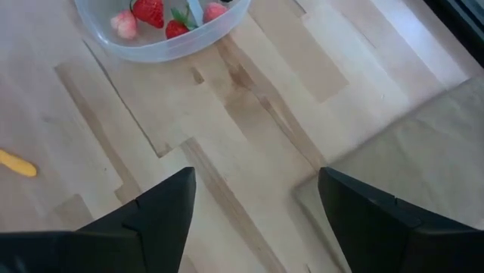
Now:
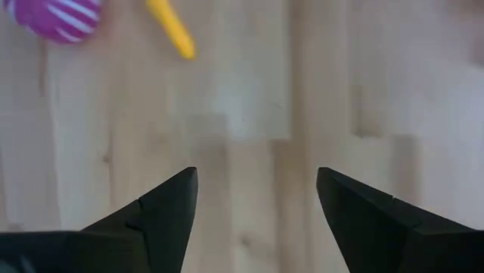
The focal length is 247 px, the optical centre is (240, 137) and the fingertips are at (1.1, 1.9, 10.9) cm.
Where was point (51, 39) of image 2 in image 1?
out of view
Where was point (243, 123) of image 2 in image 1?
[92, 193]
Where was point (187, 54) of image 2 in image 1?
[32, 174]
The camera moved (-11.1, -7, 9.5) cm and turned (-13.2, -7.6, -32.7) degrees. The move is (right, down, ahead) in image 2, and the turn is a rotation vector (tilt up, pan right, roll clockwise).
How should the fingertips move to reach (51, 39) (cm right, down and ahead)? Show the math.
Same point in image 1: out of view, so can't triangulate
Depth ≈ 16.0 cm
Right of the camera ≈ -12.4 cm
Down from the camera ≈ -6.4 cm
Offset = (right, down, depth) − fingertips = (-12.4, -6.4, 16.0) − (1.1, 1.9, 10.9) = (-13.5, -8.3, 5.1) cm
Between the fingers? no
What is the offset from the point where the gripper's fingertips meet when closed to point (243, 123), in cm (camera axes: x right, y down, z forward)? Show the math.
Same point in image 1: (92, 193)
Lens distortion: small
With the camera's turn undone = (92, 193) rotated by (13.2, 7.6, 32.7) degrees = (140, 62)
Disparity in x = 140 − 243 = -103 px
Pixels from centre = 140 − 240 = -100 px
Depth = (focal length × move right − pixels from centre × move ahead) / disparity = (247 × (-11.1) − (-100) × 9.5) / (-103) = (-2741.7 − (-950)) / (-103) = -1791.7 / (-103) = 17.4 cm
Right of the camera = (x − centre x) × depth / focal length = (243 − 240) × 17.4 / 247 = 0.2 cm
Down from the camera = (y − centre y) × depth / focal length = (123 − 137) × 17.4 / 247 = -1.0 cm
Offset = (right, down, depth) − fingertips = (0.2, -1.0, 17.4) − (1.1, 1.9, 10.9) = (-0.9, -2.9, 6.5) cm
Between the fingers? no
